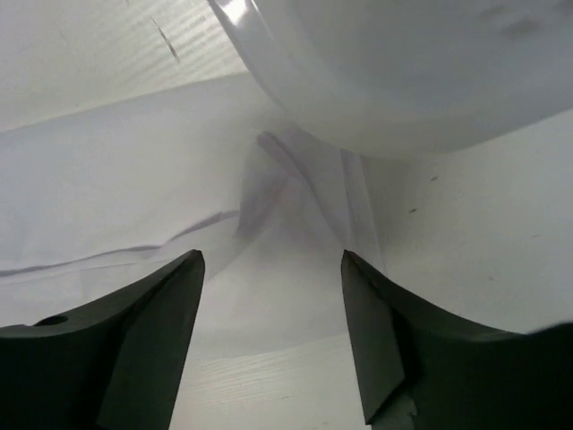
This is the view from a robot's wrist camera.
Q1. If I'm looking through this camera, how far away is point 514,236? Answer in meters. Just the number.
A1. 0.205

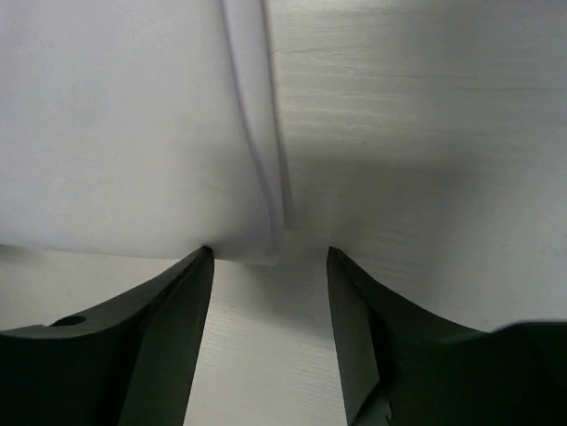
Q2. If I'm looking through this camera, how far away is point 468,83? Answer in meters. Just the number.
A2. 0.103

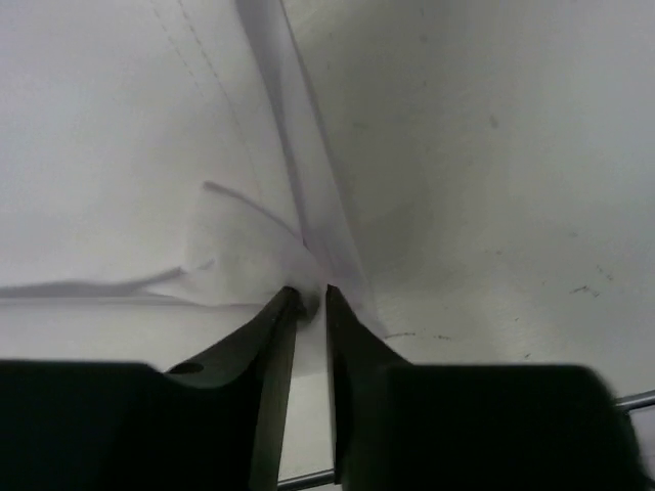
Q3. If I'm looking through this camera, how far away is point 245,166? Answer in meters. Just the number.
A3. 0.133

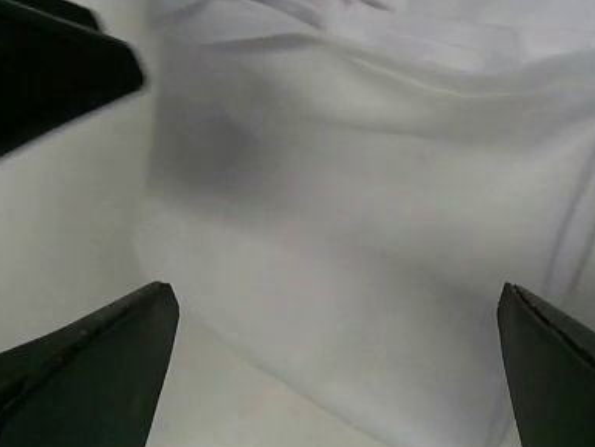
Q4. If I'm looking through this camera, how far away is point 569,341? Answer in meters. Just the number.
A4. 0.100

